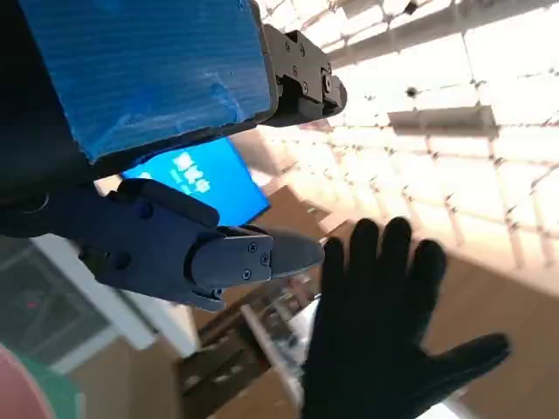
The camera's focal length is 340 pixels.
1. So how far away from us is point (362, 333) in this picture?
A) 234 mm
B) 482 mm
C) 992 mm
A)
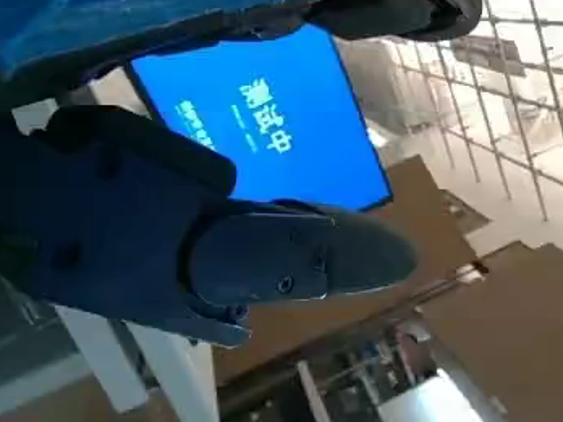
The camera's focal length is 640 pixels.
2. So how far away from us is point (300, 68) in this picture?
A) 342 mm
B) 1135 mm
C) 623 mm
B)
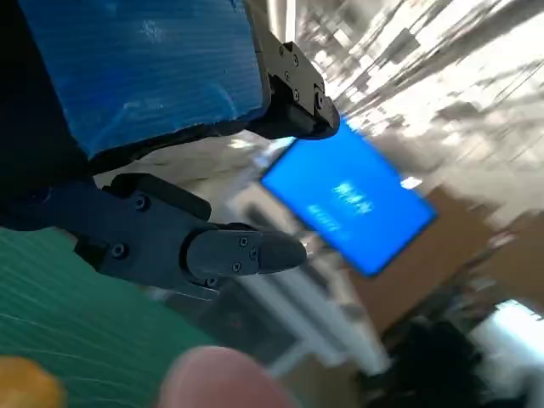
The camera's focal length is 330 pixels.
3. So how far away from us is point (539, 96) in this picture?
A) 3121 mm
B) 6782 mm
A)
